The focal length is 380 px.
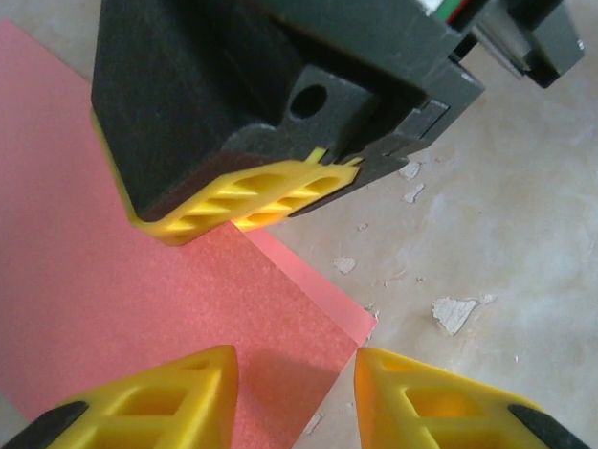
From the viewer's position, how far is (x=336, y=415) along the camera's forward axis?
4.95 inches

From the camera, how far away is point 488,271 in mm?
143

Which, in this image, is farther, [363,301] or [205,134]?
[363,301]

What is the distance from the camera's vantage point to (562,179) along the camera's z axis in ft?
0.511

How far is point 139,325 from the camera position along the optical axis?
0.129 meters

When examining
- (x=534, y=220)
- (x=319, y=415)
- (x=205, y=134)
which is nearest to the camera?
(x=205, y=134)

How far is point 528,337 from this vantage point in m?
0.137

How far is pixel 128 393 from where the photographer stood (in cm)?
6.7

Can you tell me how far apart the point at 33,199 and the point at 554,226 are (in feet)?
0.663

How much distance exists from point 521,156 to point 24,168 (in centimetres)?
20.0

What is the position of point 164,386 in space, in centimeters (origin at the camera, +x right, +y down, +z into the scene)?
(-2.6, 3.1, 7.1)

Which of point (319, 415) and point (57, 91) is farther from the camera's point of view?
point (57, 91)

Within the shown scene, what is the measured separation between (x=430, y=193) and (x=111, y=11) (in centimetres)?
12.1

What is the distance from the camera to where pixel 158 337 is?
12.9 cm

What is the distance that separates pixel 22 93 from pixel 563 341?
9.10 inches

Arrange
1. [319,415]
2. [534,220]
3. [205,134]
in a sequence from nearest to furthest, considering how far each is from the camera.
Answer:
[205,134], [319,415], [534,220]

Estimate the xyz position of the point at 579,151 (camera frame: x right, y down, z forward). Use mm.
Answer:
(119, -31, 160)

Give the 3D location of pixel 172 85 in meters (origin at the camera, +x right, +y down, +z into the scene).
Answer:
(-0.020, -0.022, 0.060)

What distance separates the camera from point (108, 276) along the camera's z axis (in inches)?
5.24

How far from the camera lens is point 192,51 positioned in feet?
0.193

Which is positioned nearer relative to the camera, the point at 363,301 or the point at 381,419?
the point at 381,419

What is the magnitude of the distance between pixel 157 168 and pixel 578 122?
18.0cm

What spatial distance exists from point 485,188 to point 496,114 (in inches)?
1.39
